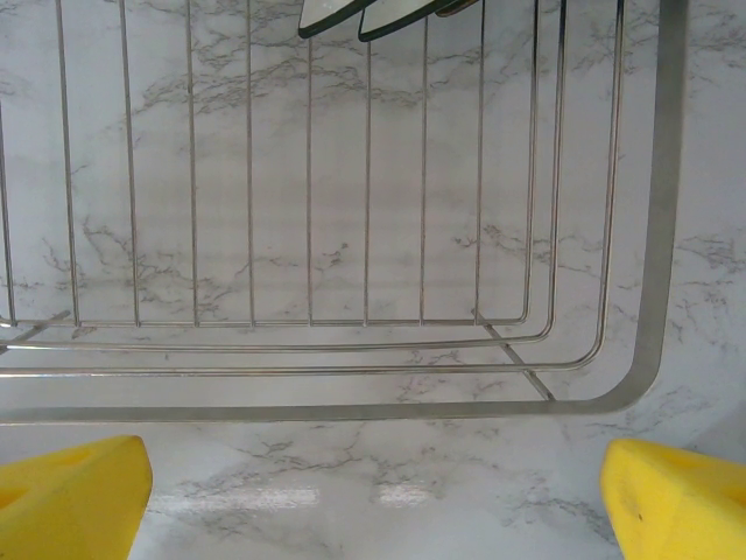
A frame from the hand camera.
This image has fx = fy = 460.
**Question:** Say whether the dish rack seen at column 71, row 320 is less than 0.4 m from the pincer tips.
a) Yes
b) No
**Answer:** a)

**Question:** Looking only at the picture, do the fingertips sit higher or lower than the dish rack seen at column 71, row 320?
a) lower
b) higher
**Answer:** a)

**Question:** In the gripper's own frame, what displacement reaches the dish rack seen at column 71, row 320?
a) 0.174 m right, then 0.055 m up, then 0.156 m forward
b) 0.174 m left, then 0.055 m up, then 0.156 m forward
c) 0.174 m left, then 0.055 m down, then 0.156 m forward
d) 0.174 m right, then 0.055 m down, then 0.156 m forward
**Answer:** c)

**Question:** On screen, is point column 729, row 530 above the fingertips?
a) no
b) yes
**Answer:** a)

